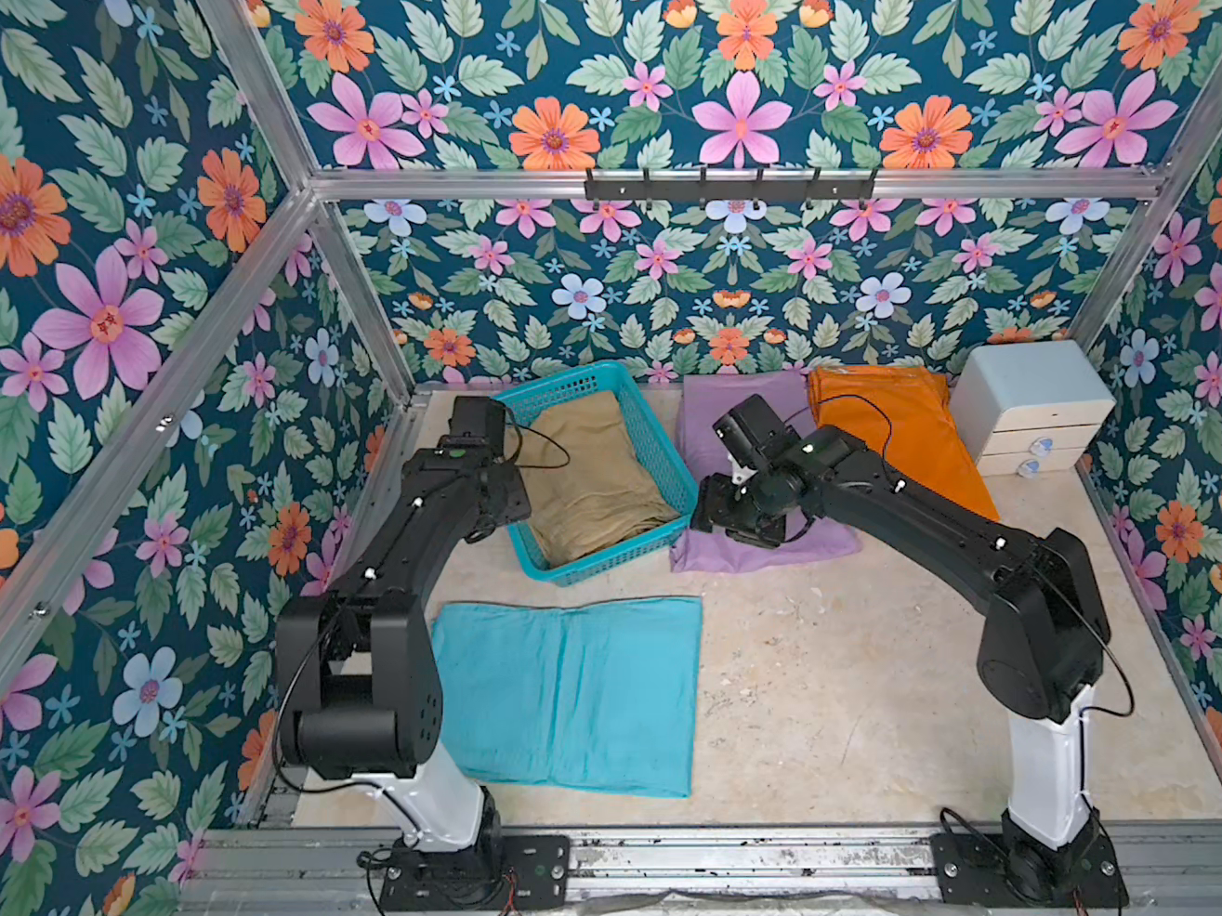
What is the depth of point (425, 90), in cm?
86.5
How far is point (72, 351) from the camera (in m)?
0.626
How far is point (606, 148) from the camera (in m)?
0.929
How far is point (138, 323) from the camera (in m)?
0.701
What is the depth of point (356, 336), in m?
1.132
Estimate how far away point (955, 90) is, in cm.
87.0
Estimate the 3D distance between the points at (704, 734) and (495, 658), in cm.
28.9
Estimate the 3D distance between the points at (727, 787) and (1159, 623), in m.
0.680
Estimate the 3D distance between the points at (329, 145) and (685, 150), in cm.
48.4
